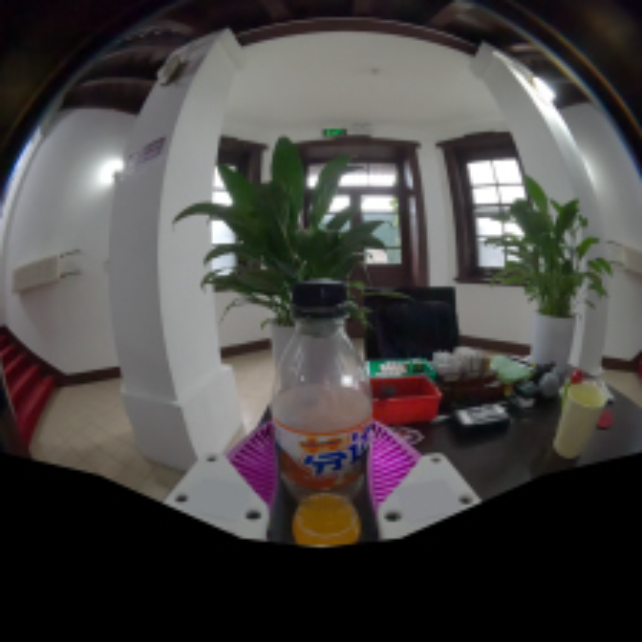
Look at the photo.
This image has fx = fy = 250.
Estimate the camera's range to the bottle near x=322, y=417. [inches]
around 3.9 in
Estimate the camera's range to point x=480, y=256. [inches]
around 127.7 in
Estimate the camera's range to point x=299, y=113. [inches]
around 117.3 in
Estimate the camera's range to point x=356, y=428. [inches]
around 4.0 in
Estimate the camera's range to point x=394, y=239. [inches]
around 154.3 in
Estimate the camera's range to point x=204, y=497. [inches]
around 2.4 in
